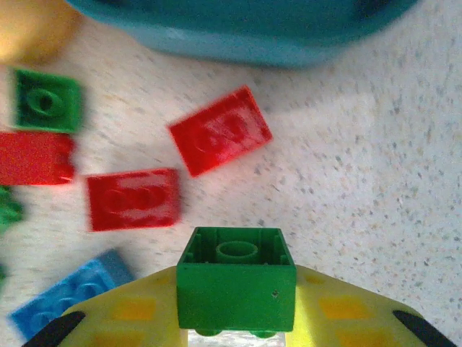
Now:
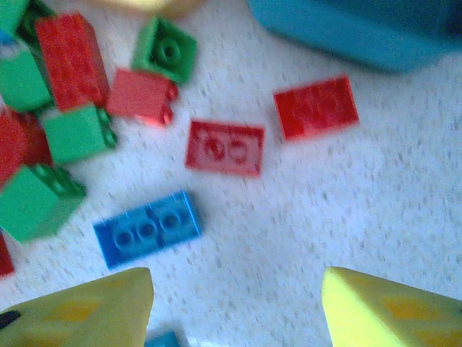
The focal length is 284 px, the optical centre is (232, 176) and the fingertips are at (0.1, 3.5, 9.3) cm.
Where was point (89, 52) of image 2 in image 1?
out of view
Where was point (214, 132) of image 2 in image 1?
[115, 185]
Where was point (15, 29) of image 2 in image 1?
out of view
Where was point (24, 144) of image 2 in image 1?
out of view
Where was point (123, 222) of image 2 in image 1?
[41, 304]
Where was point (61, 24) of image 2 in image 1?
out of view
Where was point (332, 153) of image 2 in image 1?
[259, 172]
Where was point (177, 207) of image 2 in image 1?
[94, 274]
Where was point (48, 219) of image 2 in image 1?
out of view
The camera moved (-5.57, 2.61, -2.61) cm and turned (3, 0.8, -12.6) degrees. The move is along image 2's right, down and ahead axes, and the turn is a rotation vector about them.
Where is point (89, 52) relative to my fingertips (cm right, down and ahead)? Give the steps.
In image 1: out of view, so can't triangulate
Estimated depth ≈ 18.8 cm
Right of the camera = (x - centre x) × depth / focal length = (89 - 232) × 18.8 / 284 = -9.5 cm
Down from the camera = (y - centre y) × depth / focal length = (52 - 176) × 18.8 / 284 = -8.2 cm
From the fingertips = (right, down, depth) - fingertips = (-9.5, -8.2, 18.8) - (0.1, 3.5, 9.3) = (-9.6, -11.7, 9.5) cm
If I closed now, would that point be between the fingertips? no
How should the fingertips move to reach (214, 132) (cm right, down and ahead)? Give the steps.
In image 1: (115, 185)
Lens distortion: small
Without the rotation = (115, 185) rotated by (-3, -0.8, 12.6) degrees = (110, 174)
Parallax in x = 110 - 214 = -104 px
Pixels from centre = 110 - 232 = -122 px
Depth = (focal length × move right - pixels from centre × move ahead) / parallax = (284 × (-5.57) - (-122) × (-2.61)) / (-104) = (-1581.88 - 318.42) / (-104) = -1900.3 / (-104) = 18.3 cm
Right of the camera = (x - centre x) × depth / focal length = (214 - 232) × 18.3 / 284 = -1.2 cm
Down from the camera = (y - centre y) × depth / focal length = (132 - 176) × 18.3 / 284 = -2.8 cm
From the fingertips = (right, down, depth) - fingertips = (-1.2, -2.8, 18.3) - (0.1, 3.5, 9.3) = (-1.3, -6.3, 9.0) cm
If I closed now, would that point be between the fingertips? no
